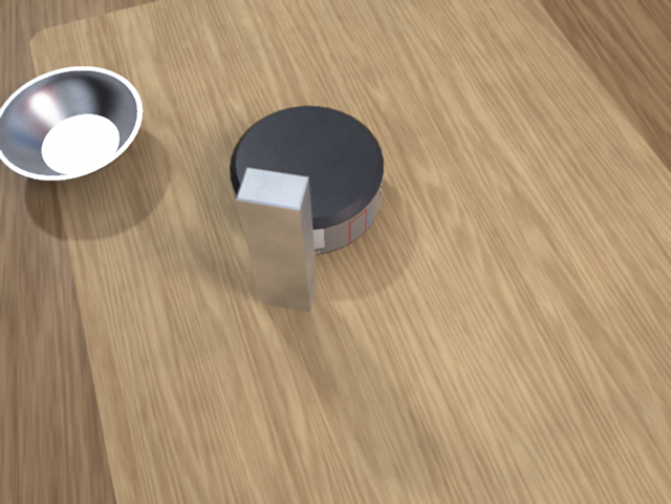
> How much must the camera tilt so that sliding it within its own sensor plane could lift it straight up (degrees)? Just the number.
60
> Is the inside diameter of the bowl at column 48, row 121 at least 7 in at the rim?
no
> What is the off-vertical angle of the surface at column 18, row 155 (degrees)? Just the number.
40
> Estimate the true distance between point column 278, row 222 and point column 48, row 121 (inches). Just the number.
8
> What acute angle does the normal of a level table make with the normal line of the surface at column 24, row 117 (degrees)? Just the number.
50
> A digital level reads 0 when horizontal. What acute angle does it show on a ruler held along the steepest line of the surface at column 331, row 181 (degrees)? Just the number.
0
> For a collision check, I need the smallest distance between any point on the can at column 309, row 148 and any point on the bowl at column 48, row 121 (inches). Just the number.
2
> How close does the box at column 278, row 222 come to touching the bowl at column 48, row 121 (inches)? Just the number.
4
